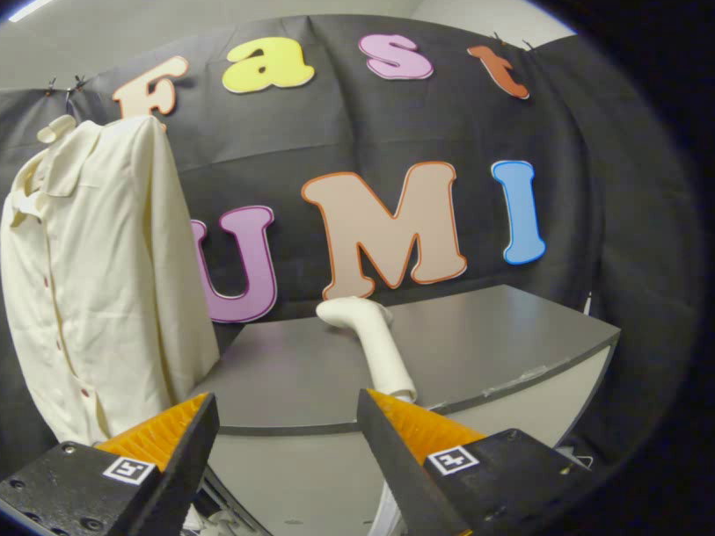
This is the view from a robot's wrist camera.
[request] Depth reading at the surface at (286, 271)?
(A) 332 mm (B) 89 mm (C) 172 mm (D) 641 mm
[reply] (D) 641 mm
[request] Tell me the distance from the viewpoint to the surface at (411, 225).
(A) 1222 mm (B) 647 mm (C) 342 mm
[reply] (B) 647 mm
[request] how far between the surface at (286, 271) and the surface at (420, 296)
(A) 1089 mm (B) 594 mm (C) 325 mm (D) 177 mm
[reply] (C) 325 mm
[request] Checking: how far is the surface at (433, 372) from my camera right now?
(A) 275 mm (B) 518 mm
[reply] (A) 275 mm
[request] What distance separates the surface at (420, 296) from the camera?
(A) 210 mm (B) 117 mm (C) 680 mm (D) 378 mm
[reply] (C) 680 mm
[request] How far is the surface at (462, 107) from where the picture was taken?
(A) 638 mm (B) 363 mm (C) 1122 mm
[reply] (A) 638 mm
